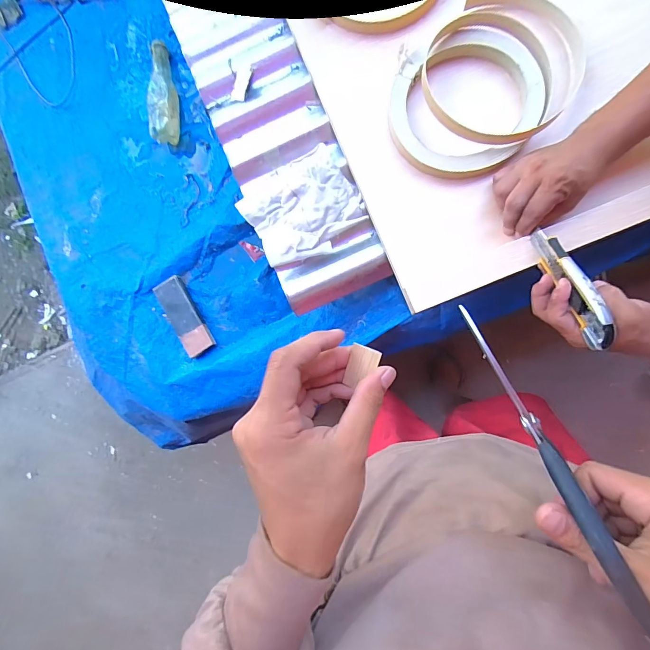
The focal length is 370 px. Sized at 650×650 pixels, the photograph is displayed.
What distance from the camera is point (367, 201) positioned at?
0.537m

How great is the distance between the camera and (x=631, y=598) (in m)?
0.204

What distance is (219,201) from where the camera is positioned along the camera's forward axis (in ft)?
2.333

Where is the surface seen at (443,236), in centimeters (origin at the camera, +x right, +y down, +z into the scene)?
(16.6, -12.4, 52.6)

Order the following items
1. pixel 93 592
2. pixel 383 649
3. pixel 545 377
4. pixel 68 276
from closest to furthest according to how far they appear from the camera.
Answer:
pixel 383 649 → pixel 68 276 → pixel 545 377 → pixel 93 592

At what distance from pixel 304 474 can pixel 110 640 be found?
186.3cm

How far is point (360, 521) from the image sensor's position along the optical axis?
13.92 inches

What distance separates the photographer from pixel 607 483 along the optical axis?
250 millimetres

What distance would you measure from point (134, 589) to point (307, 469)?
66.85 inches

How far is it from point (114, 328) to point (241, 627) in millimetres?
650

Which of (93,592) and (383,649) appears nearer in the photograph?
(383,649)

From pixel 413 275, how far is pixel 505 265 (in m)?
0.117

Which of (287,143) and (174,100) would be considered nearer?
(287,143)

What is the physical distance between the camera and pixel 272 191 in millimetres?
561

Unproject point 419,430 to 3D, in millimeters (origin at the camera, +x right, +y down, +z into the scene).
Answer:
(145, 162, 575)

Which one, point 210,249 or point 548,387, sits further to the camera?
point 548,387

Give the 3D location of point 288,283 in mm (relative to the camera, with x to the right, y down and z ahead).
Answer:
(-57, -65, 581)

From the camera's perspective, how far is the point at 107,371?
76.6cm

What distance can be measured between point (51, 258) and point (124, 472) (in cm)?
99.1

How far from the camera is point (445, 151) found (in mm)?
502

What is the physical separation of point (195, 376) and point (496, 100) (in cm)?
65.3

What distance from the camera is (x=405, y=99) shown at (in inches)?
20.32

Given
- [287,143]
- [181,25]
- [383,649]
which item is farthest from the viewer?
[181,25]
